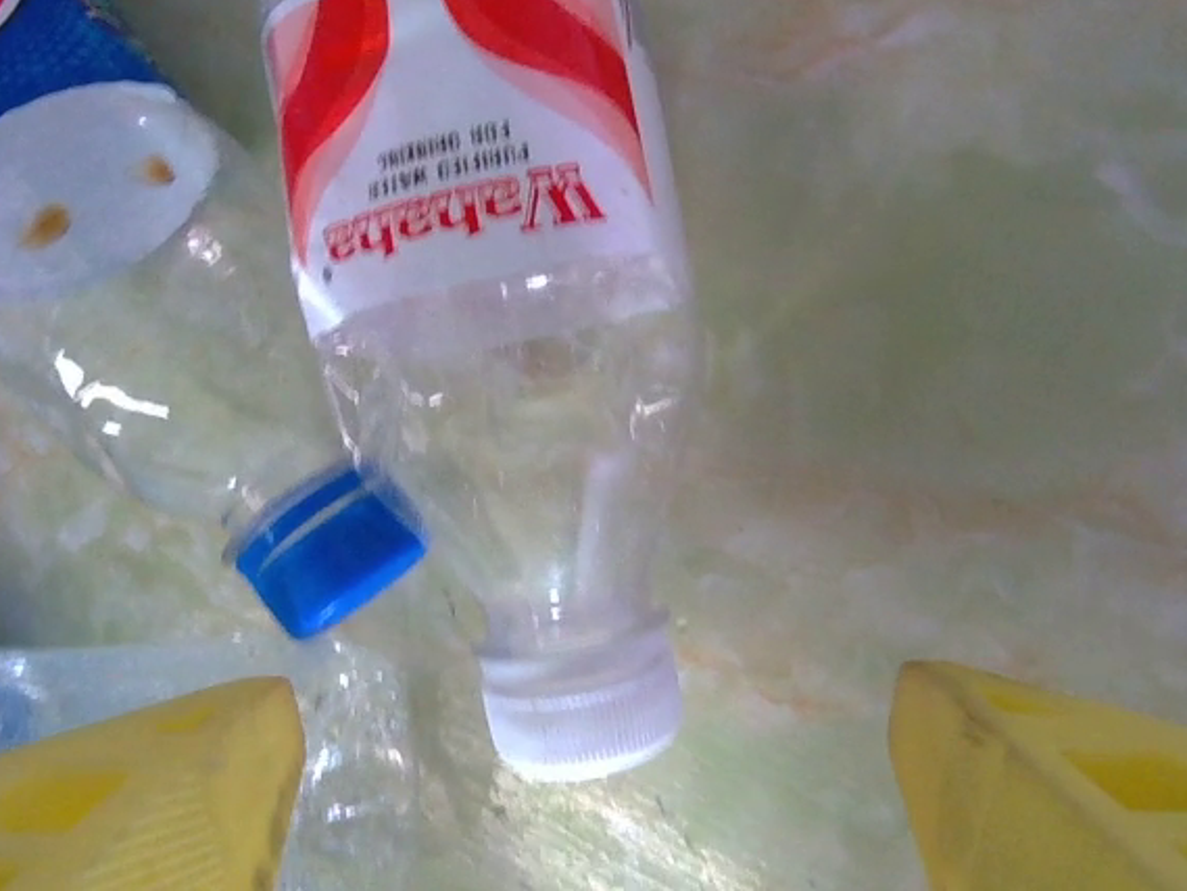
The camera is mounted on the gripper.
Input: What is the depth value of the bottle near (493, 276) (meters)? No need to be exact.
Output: 0.11 meters.
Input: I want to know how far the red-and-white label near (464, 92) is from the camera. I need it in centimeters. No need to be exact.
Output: 11 centimeters.
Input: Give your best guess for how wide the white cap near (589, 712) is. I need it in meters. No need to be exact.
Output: 0.02 meters.
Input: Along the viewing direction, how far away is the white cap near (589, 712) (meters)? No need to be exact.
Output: 0.12 meters.
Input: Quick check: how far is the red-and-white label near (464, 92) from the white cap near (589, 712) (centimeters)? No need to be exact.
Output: 9 centimeters.
